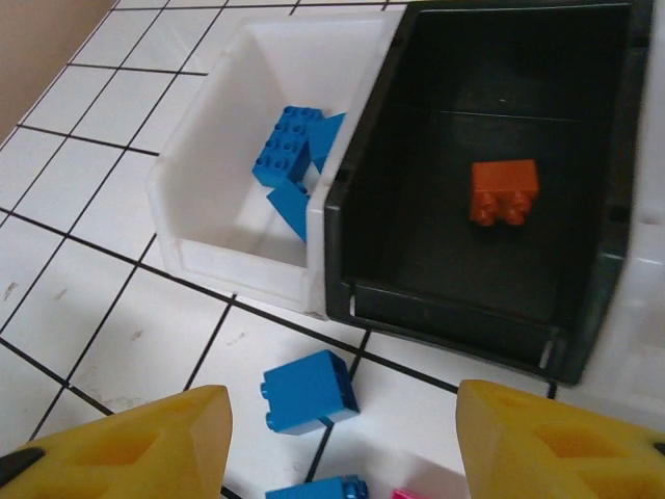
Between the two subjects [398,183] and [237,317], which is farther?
[237,317]

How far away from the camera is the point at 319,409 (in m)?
0.203

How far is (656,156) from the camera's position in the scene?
15.5cm

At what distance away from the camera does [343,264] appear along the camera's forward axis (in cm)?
20.3

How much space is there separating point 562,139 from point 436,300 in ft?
0.476

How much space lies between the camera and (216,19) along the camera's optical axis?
0.453m

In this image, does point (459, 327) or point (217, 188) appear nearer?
point (459, 327)

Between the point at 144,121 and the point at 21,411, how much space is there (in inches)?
10.90

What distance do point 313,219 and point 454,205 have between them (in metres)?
0.102

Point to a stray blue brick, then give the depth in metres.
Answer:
[310,390], 0.209 metres

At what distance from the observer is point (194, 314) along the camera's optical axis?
29.0 cm

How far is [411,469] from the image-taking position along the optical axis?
20.7cm

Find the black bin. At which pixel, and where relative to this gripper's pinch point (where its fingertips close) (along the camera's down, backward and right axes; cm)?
(353,239), offset (-4.2, -11.4, 0.9)

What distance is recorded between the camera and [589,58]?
0.218m

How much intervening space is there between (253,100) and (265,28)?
0.156 ft

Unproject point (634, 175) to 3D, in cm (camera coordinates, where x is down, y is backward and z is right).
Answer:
(-3.0, -15.5, 11.5)

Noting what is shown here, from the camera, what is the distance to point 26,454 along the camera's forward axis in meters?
0.063

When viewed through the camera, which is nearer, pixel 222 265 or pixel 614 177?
pixel 614 177

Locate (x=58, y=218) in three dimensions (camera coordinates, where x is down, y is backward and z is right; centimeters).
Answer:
(-3.3, -38.6, -26.0)
